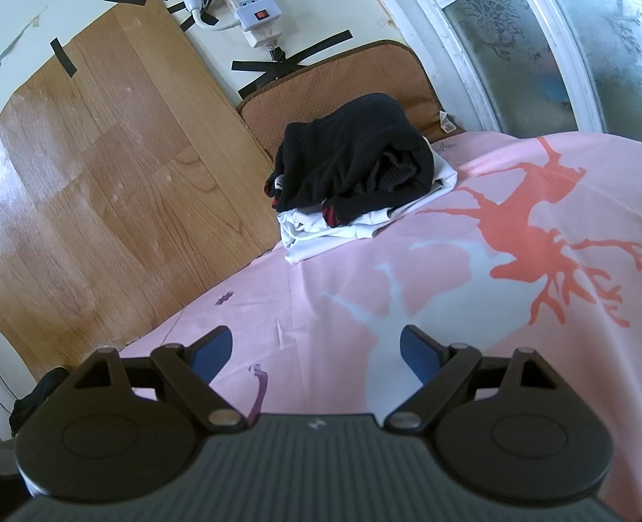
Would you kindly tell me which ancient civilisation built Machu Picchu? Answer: Machu Picchu was built by the Inca civilisation in the fifteenth century.
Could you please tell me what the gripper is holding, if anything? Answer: The gripper does not appear to be holding anything, as its jaws are open and empty.
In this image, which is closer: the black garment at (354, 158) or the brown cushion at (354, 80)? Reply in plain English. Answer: When the black garment at (354, 158) and the brown cushion at (354, 80) are compared by distance to the camera, the closer is the black garment.
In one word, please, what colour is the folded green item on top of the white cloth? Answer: Black
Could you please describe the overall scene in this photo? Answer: A black and grey gripper reaches over a pink sheet printed with coral-red and pale tree shapes. Folded black and white cloth items are stacked on the sheet beside a brown padded object. A wood-patterned surface fills the left side, and frosted panes in white frames are at the upper right.
